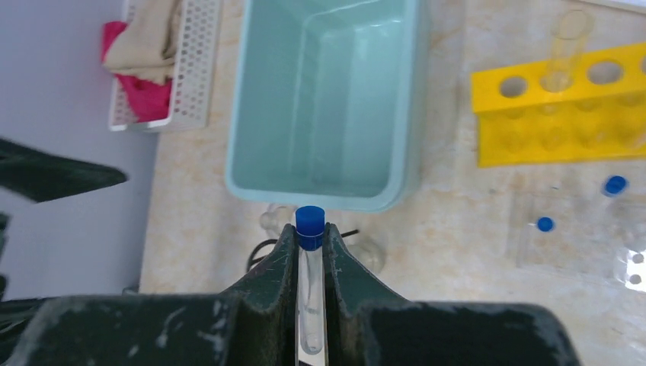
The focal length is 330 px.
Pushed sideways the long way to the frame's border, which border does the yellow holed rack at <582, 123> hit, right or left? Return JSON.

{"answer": "left"}

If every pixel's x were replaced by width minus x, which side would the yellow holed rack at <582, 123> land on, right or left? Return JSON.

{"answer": "left"}

